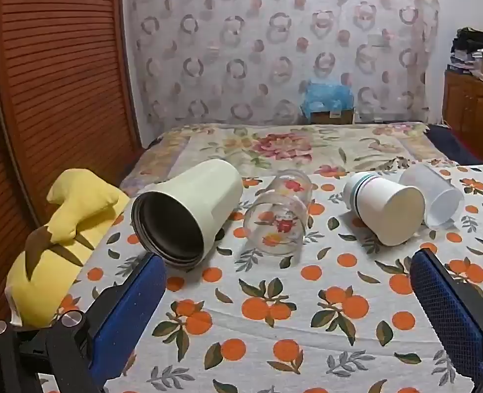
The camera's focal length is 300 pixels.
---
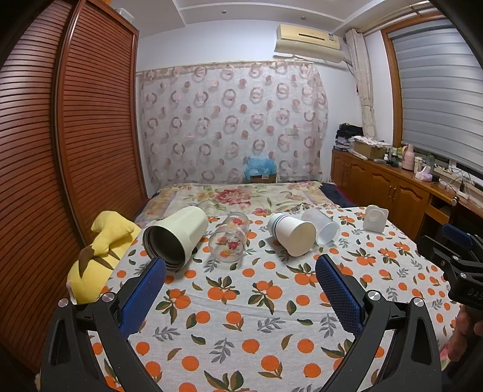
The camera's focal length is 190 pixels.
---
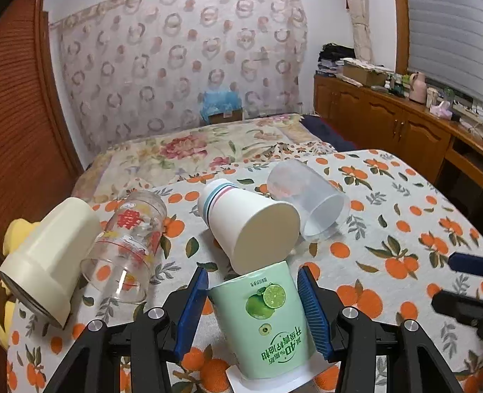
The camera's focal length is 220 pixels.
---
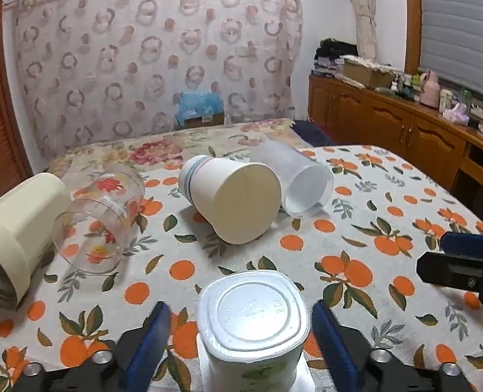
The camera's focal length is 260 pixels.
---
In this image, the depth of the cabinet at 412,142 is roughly 48.7 in.
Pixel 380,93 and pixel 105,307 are 70.6 in apart.
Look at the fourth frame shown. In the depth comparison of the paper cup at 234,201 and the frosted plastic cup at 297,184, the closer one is the paper cup.
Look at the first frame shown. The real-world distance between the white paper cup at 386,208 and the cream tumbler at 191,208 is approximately 7.6 in.
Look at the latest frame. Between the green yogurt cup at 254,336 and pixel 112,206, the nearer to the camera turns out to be the green yogurt cup at 254,336.
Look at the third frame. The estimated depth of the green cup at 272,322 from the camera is 3.4 in.
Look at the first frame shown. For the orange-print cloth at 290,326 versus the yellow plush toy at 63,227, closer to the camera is the orange-print cloth.
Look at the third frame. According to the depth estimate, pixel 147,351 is 2.0 in from the camera.
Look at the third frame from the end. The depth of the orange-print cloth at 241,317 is 8.8 in.
